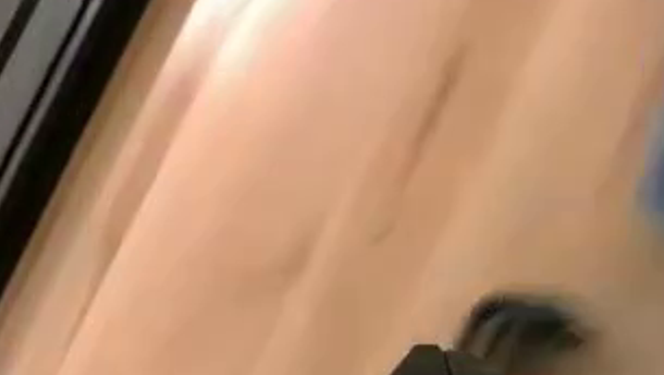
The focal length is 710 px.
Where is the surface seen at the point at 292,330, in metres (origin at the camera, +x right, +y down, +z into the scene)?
(-0.014, 0.051, 0.247)

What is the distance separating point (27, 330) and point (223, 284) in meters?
0.11

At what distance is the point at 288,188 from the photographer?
0.881 feet

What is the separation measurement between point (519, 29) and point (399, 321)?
0.11 metres

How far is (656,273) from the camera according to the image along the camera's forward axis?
19.5cm

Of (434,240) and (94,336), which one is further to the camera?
(94,336)

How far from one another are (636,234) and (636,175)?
0.02m

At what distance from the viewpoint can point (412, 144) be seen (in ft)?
0.82

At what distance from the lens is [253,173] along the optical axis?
0.28 meters

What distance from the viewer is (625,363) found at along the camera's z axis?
0.19 m

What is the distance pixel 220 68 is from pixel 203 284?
0.09m

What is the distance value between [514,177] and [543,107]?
0.98 inches

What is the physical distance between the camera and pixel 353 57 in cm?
27.4

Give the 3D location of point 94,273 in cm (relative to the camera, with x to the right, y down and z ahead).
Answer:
(-10.1, 3.7, 30.4)

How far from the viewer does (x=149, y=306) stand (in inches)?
11.14

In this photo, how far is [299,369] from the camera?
24.1cm

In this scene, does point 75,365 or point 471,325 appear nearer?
point 471,325

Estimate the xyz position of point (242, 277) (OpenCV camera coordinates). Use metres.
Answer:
(-0.033, 0.034, 0.265)

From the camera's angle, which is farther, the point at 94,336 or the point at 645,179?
the point at 94,336

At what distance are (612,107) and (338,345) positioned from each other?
0.385ft

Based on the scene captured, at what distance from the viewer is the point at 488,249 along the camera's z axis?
22.2cm
